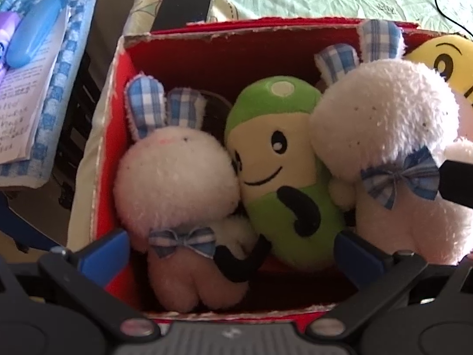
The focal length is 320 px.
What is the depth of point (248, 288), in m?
0.204
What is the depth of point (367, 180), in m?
0.152
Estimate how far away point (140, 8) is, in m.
0.427
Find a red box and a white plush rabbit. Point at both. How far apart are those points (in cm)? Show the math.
Red box: at (215, 57), depth ≈ 23.6 cm
White plush rabbit: at (176, 183), depth ≈ 16.9 cm
Gap in the image plane ≈ 8.9 cm
Depth gap = 23.6 − 16.9 = 6.7 cm
Distance = √(gap in the image plane² + depth gap²) = √(8.9² + 6.7²) = 11.1 cm
